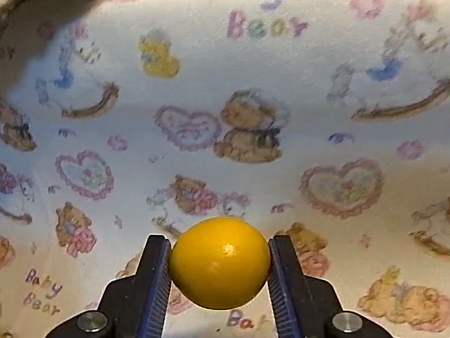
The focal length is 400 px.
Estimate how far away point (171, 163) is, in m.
0.181
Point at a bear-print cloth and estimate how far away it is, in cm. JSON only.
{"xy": [435, 126], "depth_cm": 13.5}
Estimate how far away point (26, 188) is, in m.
0.223
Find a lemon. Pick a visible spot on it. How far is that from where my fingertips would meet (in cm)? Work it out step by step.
Where the fingertips would meet: pixel (222, 253), depth ≈ 12.9 cm
Lemon: pixel (220, 260), depth ≈ 10.5 cm
Forward = object depth - fingertip depth = 10.5 - 12.9 = -2.4 cm
Right of the fingertips ≈ -0.1 cm
Down from the fingertips ≈ -0.5 cm
Total distance = √(forward² + right² + down²) = √((-2.4)² + (-0.1)² + (-0.5)²) = 2.5 cm
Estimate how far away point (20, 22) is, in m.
0.158
